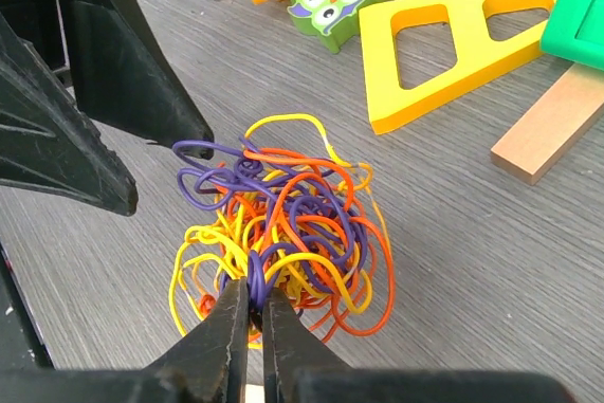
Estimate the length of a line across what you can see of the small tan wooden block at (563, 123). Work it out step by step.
Real span ~ 2.7 cm
Edge pixels: (539, 99), (578, 138)
Span in the image = sqrt((578 - 539)**2 + (138 - 99)**2) = 55 px
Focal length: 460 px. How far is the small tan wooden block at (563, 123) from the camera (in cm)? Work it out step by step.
Distance = focal length * real span / span in the image = 460 * 2.7 / 55 = 22.6 cm
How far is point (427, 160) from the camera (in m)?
0.263
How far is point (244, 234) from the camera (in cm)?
14.9
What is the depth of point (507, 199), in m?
0.235
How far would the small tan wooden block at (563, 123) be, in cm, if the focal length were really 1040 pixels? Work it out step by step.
Distance = focal length * real span / span in the image = 1040 * 2.7 / 55 = 51.1 cm
